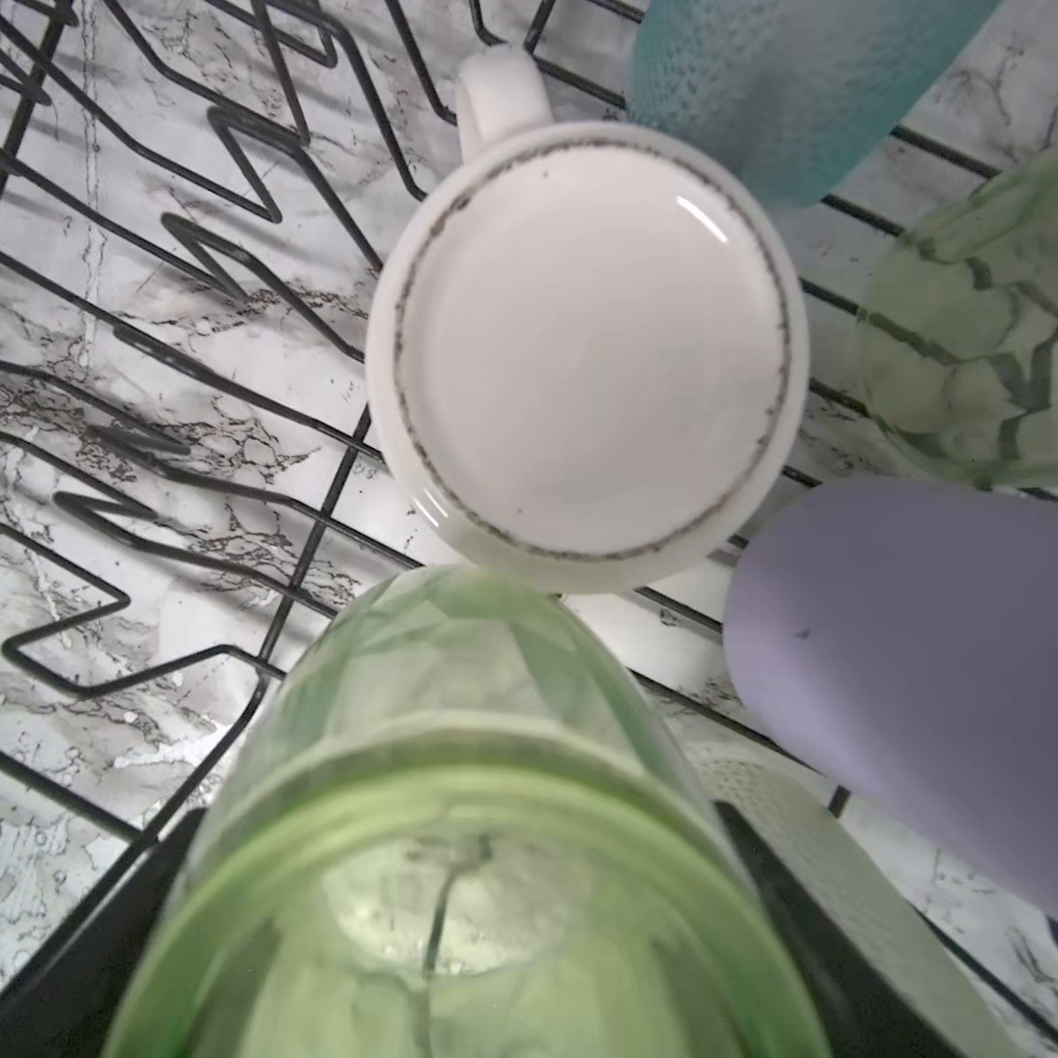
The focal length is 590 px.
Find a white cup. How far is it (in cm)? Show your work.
Pixel: (586, 332)
Opposite edges: (386, 263), (799, 421)
Size in the image = sqrt((799 - 386)^2 + (421 - 263)^2) = 442 px
True size: about 8.0 cm
Depth = focal length * true size / size in the image = 590 * 8.0 / 442 = 10.7 cm
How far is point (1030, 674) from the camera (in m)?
0.098
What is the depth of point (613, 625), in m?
0.213
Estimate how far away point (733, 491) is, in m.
0.107
